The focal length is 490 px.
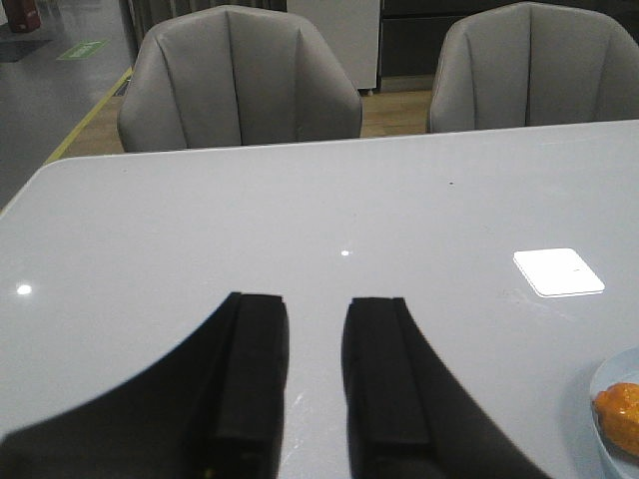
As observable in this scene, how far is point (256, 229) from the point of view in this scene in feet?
2.020

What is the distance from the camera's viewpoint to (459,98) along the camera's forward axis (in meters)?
0.973

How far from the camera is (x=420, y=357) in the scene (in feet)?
0.303

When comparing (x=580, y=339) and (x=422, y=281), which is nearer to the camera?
(x=580, y=339)

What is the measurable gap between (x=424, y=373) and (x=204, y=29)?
106.7cm

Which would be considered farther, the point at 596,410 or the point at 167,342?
the point at 167,342

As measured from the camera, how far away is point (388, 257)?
1.828 ft

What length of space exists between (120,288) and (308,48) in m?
0.696

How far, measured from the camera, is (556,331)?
1.487ft

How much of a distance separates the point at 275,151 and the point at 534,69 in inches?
23.58

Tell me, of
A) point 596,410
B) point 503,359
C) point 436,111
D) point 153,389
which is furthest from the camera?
point 436,111

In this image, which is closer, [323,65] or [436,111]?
[436,111]

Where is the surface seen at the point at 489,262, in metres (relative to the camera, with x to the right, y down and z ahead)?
(0.187, 0.050, 0.543)

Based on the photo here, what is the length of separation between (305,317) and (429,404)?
1.337 feet

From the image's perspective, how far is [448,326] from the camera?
46.2cm

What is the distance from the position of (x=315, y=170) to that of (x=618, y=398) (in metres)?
0.498

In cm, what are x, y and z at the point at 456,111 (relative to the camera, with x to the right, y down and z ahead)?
(26.8, -20.9, 96.6)

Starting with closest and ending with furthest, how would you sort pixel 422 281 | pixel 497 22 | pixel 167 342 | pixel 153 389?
pixel 153 389
pixel 167 342
pixel 422 281
pixel 497 22

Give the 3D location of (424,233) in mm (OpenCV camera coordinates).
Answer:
(128, 19, 598)

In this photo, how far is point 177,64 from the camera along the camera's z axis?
3.317 feet

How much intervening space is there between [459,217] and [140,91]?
67.3 centimetres

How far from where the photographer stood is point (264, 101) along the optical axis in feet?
3.528

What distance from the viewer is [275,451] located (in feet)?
0.251
